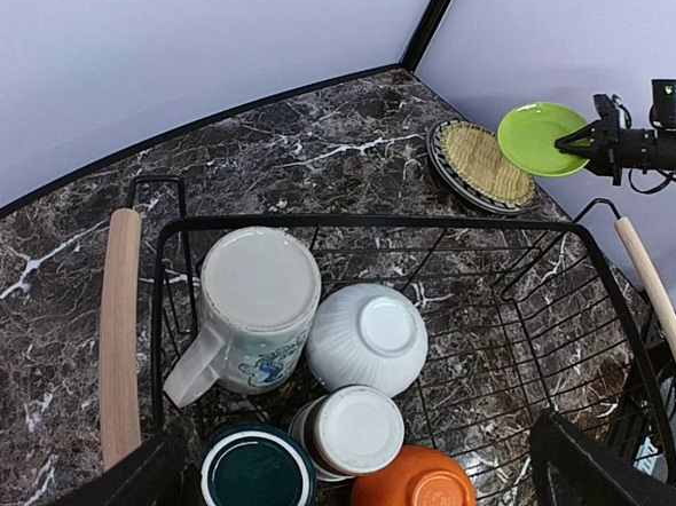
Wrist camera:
[request] With pixel x growing to the right, is the gripper's x-coordinate smaller or larger than the patterned mug's in the camera image?
[reply] larger
[request] Would a sideways shift to the camera's right take the gripper toward or away from the patterned mug?
[reply] away from
